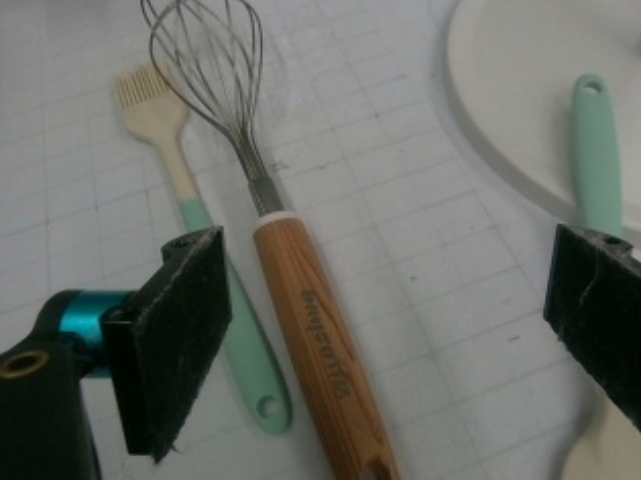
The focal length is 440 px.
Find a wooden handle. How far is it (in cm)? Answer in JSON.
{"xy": [318, 328], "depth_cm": 15.4}
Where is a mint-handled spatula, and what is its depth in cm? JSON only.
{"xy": [595, 163], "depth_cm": 17.6}
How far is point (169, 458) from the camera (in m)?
0.157
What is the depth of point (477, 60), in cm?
22.1
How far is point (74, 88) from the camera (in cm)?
24.8
